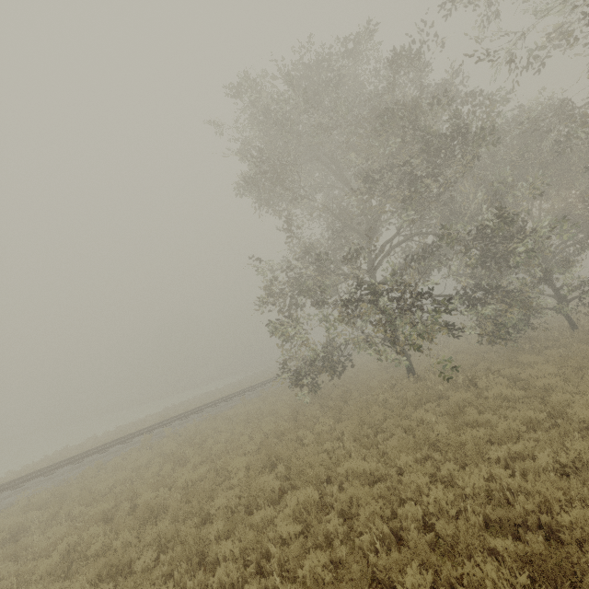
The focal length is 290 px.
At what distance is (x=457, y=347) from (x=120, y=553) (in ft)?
63.2

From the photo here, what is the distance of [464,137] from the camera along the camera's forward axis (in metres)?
9.58

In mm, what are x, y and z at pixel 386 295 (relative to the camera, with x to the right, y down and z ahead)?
(3253, 49, 10359)

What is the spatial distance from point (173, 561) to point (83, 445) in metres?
22.7

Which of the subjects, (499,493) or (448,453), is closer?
(499,493)

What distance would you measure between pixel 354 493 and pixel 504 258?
10526 mm

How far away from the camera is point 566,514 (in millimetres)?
4055

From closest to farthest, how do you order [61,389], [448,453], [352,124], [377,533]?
[377,533], [448,453], [352,124], [61,389]

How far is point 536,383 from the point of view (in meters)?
9.12

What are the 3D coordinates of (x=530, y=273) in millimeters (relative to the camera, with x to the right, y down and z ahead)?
(10445, -916, 13031)

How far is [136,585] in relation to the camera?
5188 mm

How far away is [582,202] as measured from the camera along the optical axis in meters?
13.1

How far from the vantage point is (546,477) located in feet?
17.4

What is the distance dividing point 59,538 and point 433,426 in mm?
10733

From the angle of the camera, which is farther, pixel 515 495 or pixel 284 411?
pixel 284 411

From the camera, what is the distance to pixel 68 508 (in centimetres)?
984

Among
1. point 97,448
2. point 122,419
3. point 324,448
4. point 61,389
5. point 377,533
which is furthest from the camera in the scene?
point 61,389

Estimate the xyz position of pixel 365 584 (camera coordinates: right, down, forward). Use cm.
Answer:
(108, 439, 446)

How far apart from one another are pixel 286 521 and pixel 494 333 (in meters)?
11.0

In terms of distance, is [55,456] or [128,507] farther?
[55,456]

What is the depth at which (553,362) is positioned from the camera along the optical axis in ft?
34.8

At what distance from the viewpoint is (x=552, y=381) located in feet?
29.2

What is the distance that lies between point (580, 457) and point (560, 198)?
13272mm
